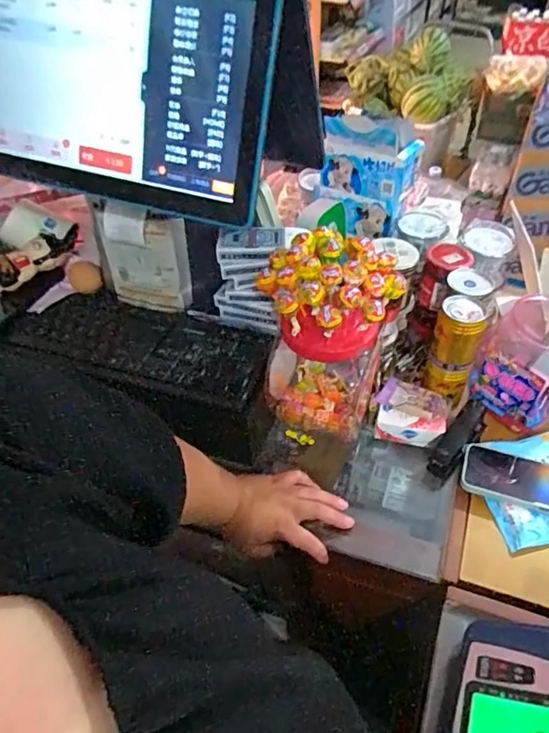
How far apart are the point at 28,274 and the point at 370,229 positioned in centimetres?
51.1

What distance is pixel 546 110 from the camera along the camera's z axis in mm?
2080

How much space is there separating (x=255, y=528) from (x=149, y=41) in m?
0.517

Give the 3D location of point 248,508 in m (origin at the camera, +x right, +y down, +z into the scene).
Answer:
(-0.029, 0.170, 0.585)

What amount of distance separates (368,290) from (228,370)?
206mm

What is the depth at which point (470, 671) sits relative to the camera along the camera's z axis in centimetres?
44.2

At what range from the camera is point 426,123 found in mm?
2571

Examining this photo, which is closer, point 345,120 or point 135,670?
point 135,670

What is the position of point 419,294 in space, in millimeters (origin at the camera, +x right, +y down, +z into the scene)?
(231, -110, 772)

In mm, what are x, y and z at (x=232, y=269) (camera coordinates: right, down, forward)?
(-49, -120, 651)

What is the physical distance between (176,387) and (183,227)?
7.72 inches

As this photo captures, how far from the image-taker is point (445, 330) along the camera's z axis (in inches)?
25.64

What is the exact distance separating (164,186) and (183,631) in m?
0.457

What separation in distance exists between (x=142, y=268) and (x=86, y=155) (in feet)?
0.509

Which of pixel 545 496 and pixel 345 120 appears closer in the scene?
pixel 545 496

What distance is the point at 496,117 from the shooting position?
2470 millimetres

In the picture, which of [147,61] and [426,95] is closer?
[147,61]

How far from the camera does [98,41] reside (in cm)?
54.5

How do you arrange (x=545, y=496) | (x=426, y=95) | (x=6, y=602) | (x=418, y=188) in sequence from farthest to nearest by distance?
(x=426, y=95)
(x=418, y=188)
(x=545, y=496)
(x=6, y=602)

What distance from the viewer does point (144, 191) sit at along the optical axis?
0.552 m

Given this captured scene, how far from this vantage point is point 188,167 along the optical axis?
53.6 cm

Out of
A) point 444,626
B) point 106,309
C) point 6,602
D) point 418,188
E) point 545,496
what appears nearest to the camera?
point 6,602

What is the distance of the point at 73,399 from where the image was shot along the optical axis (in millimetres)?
614
